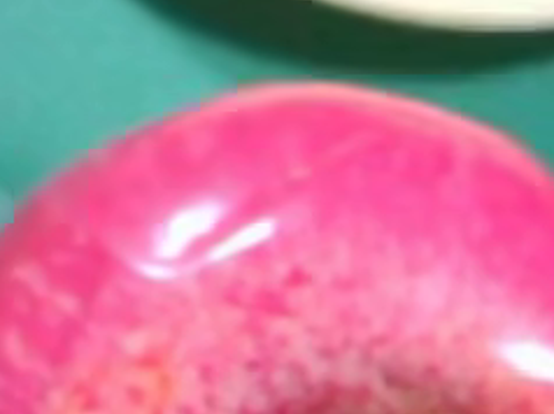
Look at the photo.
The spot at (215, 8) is 0.0 inches above the work surface.
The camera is 8.0 inches above the work surface.
